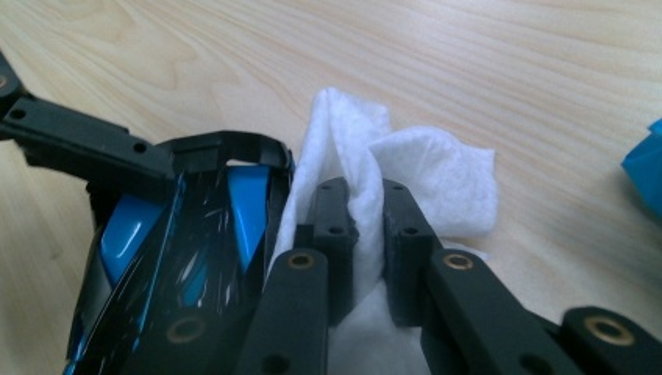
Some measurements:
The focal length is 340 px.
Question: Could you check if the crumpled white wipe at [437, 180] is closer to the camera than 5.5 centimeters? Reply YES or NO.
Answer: NO

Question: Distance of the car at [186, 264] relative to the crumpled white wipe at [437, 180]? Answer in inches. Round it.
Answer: 3 inches

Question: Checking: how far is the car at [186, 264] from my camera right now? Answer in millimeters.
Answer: 93 millimeters

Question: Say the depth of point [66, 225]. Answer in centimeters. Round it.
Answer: 15 centimeters

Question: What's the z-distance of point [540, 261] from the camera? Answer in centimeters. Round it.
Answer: 10 centimeters

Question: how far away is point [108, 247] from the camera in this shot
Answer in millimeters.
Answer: 100 millimeters

